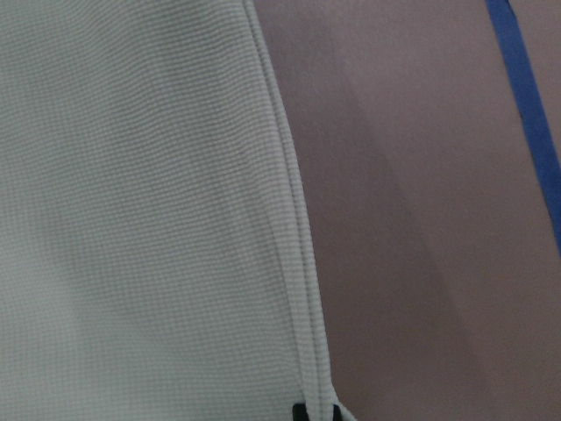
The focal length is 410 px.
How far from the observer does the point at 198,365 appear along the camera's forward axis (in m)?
0.167

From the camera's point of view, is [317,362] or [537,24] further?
[537,24]

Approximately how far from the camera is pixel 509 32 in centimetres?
16.7

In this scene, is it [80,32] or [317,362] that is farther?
[80,32]

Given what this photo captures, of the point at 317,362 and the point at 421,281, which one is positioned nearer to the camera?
the point at 317,362

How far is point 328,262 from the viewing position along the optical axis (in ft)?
0.571

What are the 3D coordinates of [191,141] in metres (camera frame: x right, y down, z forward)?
(-0.038, -0.028, 0.169)

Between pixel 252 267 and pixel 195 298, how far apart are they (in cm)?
2.8

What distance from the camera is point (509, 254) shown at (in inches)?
6.64

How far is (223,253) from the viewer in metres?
0.168

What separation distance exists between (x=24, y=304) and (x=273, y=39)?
158 mm

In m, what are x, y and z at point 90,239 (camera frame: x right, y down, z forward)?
(-0.082, 0.013, 0.174)

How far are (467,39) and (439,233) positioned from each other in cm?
8.2

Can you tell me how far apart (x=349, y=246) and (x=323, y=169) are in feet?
0.113

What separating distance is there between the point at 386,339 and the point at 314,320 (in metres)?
0.044

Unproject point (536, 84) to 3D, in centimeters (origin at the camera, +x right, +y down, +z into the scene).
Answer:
(10.6, -5.1, 16.7)

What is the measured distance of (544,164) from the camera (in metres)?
0.167

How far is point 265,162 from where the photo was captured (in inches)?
6.15

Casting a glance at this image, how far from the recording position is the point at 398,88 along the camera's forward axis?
17.1 cm

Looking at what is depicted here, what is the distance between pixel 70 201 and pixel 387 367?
15.4 cm

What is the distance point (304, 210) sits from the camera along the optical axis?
0.153 meters
